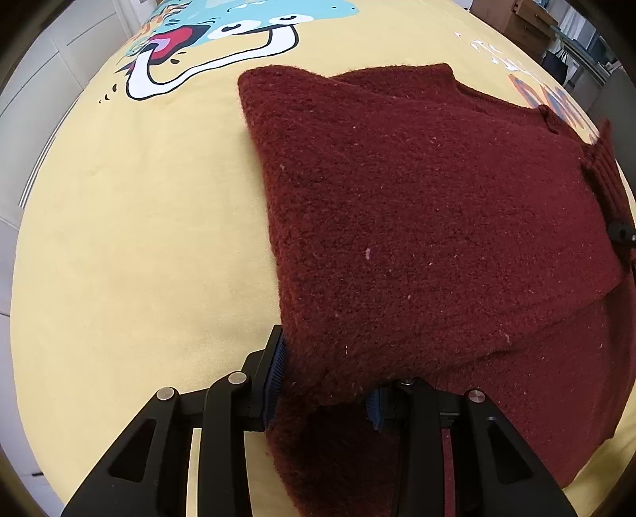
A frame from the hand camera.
> Not the pixel distance, the real one: how far is the point at (x=306, y=419) from the yellow printed cloth @ (x=139, y=238)? Write numbers in words.
one hundred fifty-one millimetres
> Q: distance between the maroon sweater @ (x=417, y=223) and the point at (x=437, y=223)? Write numbers in words.
eleven millimetres
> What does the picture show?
Black gripper fingers are at the edge of a folded maroon knit garment lying on a yellow surface with a cartoon print.
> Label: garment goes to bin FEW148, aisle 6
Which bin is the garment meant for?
The garment is meant for bin FEW148.
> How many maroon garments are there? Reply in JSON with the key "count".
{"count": 1}
> I want to know how far the point at (x=437, y=223) is from the camera. Write numbers in words.
one hundred four millimetres
